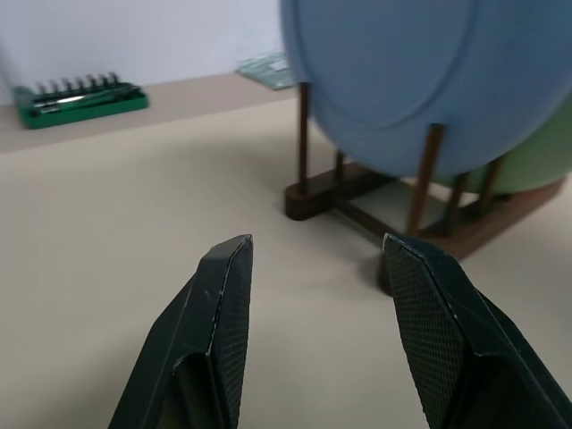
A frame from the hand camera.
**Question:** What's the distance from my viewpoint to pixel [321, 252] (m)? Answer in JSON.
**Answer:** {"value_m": 0.230}

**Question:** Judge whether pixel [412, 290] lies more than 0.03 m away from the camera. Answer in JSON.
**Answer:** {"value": true}

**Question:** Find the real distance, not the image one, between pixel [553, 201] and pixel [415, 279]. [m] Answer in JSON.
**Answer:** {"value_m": 0.278}

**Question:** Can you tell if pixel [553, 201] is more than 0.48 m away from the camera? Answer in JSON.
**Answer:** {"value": false}

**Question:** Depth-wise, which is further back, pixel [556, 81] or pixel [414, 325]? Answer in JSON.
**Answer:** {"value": "pixel [556, 81]"}

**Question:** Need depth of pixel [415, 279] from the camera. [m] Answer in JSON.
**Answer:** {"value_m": 0.081}

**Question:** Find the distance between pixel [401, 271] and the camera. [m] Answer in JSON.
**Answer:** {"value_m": 0.091}

